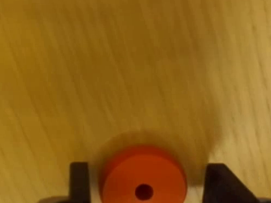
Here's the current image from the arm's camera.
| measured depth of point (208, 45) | 16cm |
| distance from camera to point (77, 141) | 17cm |
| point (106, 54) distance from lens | 16cm |
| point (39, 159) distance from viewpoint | 17cm |
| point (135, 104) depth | 17cm |
